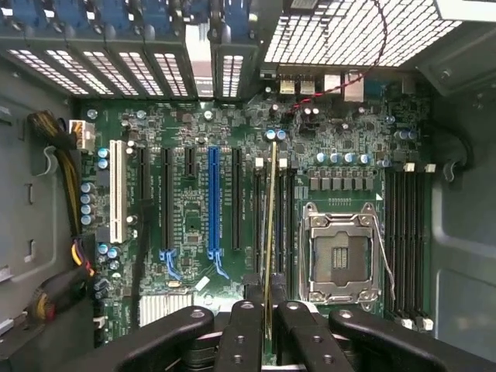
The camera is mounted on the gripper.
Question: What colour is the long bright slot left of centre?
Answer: Blue

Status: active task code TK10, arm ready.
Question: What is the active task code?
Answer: The active task code is TK10.

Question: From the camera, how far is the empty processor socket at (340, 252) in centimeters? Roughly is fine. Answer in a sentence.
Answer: The empty processor socket at (340, 252) lies at roughly 28 centimeters from the camera.

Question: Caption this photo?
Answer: A black gripper reaches over a green circuit board inside an open computer case.

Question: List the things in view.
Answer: Motherboard, expansion slots, processor socket, cables, metal case, black gripper

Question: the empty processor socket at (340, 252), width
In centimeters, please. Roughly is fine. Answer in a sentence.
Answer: In reality, the empty processor socket at (340, 252) is 8 centimeters wide.

